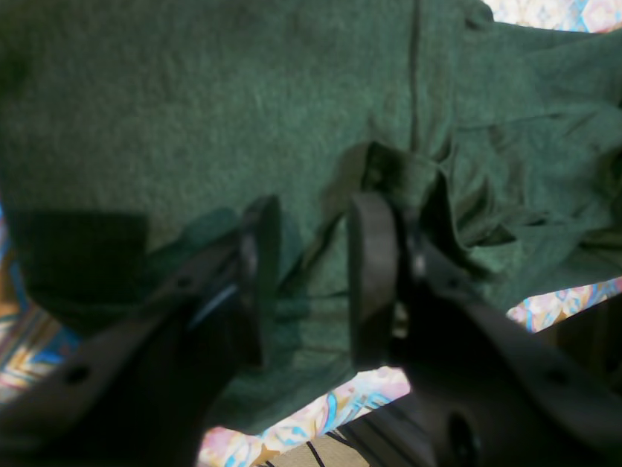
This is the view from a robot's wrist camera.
(1) Of the spot at pixel column 544, row 97 and the spot at pixel column 33, row 118, which lies nearer to the camera?
a) the spot at pixel column 33, row 118 b) the spot at pixel column 544, row 97
Solution: a
(2) Which is nearer to the camera, would you say: the spot at pixel column 568, row 74 or the spot at pixel column 481, row 387?
a) the spot at pixel column 481, row 387 b) the spot at pixel column 568, row 74
Solution: a
(3) Quick one: depth of the spot at pixel column 584, row 124?
a) 24.7 centimetres b) 16.0 centimetres
Solution: a
(4) Estimate how far from the lens the spot at pixel column 500, row 179 is.
a) 47.8 centimetres b) 22.3 centimetres
Solution: b
(5) If you measured straight from the spot at pixel column 544, row 97 to the spot at pixel column 500, row 179 with a ruler, what would you get?
a) 5.8 centimetres b) 3.2 centimetres c) 1.8 centimetres
Solution: a
